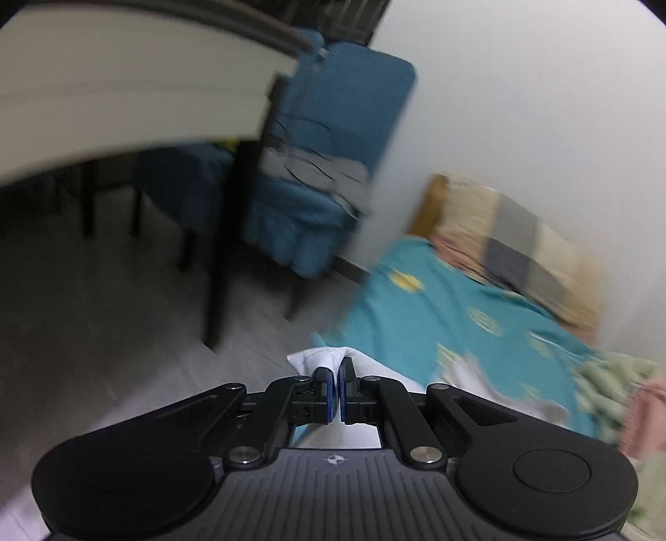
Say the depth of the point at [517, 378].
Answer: 48.6 cm
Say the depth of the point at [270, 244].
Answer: 89.5 cm
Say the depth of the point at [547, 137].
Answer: 81.7 cm
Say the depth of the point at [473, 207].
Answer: 86.2 cm
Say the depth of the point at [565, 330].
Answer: 72.5 cm
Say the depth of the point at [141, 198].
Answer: 97.8 cm
